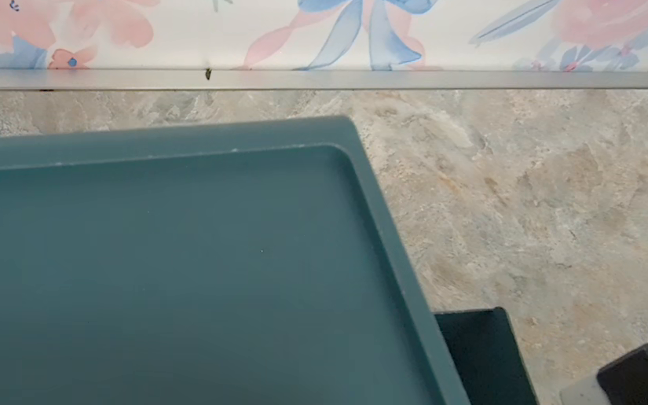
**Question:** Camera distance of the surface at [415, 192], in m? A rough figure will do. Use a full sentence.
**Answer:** The camera sees the surface at [415, 192] at a depth of 0.47 metres.

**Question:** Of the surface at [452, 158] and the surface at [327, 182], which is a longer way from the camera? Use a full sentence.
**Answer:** As for the surface at [452, 158] and the surface at [327, 182], the farther away is the surface at [452, 158].

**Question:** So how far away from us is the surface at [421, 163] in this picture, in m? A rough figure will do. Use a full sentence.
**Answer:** The z-distance from the camera to the surface at [421, 163] is 0.49 metres.

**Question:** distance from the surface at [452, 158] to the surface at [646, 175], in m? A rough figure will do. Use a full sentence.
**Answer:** The estimated distance from the surface at [646, 175] to the surface at [452, 158] is 0.20 metres.

